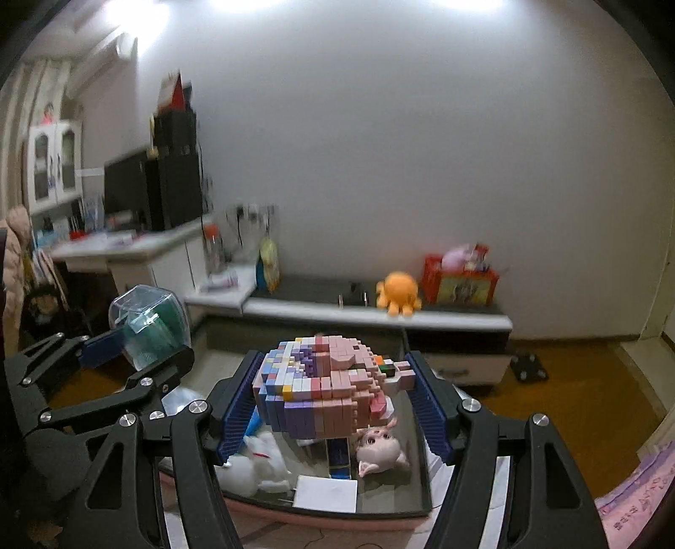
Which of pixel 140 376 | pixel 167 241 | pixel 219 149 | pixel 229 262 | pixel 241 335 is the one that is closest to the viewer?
pixel 140 376

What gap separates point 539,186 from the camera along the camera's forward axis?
3.175 ft

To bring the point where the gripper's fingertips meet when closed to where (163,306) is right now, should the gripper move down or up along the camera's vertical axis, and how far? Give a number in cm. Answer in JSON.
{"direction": "up", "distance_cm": 2.6}

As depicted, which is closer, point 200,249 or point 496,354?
point 496,354

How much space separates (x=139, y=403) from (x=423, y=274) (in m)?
1.252

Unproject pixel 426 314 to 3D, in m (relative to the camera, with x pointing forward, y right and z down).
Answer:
(1.020, 0.386, 0.104)

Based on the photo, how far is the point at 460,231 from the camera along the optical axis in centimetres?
114.7

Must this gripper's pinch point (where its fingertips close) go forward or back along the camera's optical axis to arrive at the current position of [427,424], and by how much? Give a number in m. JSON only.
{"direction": "back", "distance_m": 0.049}

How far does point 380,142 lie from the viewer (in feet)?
3.356

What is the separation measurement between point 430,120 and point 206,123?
3.623 ft

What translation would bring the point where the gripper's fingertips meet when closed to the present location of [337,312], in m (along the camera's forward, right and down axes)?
(0.889, 0.019, 0.052)

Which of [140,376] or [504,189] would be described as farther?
[504,189]

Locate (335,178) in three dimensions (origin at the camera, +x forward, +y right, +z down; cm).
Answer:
(111.6, 1.3, -50.9)

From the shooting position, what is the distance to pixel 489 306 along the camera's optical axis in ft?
3.497

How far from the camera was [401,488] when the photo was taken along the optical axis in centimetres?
17.5

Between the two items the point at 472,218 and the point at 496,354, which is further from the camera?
the point at 472,218

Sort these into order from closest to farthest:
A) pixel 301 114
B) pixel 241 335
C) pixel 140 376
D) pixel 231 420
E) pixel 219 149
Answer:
1. pixel 231 420
2. pixel 140 376
3. pixel 241 335
4. pixel 301 114
5. pixel 219 149

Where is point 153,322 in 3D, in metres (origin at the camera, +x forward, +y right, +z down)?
(0.122, -0.101, 0.018)

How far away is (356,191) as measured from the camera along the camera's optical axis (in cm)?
113.2

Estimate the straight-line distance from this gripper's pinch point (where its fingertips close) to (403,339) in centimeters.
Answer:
20.5

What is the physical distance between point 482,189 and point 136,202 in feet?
5.951

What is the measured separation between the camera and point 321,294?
45.79 inches

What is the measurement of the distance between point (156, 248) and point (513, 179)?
165.2 centimetres

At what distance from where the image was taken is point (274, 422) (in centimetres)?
8.0

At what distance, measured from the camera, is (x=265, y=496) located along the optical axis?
15.7cm

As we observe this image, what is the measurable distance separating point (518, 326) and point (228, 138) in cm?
196.9

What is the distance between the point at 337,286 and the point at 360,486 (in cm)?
108.2
